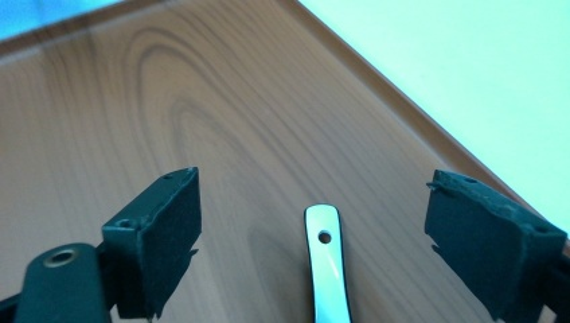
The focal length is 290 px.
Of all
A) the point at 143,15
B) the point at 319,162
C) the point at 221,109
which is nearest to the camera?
the point at 319,162

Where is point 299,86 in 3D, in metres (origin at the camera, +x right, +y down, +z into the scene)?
(0.010, -0.051, 0.201)

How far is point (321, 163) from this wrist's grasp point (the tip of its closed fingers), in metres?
0.058

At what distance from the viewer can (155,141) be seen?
0.598 ft

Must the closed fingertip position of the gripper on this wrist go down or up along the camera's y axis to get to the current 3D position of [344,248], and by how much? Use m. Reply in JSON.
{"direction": "down", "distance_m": 0.036}

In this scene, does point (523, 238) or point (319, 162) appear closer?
point (523, 238)

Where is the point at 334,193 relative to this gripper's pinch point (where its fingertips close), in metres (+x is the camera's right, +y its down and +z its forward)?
(0.018, 0.011, 0.047)

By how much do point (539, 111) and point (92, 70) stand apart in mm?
313

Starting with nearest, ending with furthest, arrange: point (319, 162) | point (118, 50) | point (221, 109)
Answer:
1. point (319, 162)
2. point (221, 109)
3. point (118, 50)

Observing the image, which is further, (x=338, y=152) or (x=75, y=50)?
(x=75, y=50)

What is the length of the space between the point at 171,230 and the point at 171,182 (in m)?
0.015

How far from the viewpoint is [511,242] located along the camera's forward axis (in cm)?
6.5

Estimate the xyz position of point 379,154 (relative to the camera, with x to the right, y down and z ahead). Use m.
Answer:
(0.055, -0.004, 0.170)

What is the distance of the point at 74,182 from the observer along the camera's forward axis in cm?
17.0

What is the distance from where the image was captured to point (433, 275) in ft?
0.443

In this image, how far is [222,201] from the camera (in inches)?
6.28

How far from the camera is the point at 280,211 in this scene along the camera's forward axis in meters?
0.155

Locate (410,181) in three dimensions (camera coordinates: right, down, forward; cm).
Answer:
(6.9, 1.1, 16.0)

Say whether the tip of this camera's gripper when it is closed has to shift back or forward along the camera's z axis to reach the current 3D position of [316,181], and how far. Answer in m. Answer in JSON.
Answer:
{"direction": "forward", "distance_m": 0.051}

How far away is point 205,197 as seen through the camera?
16.1 centimetres

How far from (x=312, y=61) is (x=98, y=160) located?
0.156m

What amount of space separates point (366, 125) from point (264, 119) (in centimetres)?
6.4

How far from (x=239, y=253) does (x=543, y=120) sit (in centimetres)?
20.0

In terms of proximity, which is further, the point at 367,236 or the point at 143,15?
the point at 143,15

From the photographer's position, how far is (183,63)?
219 millimetres

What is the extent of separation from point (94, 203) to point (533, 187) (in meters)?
0.242

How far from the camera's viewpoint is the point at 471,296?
0.130 metres
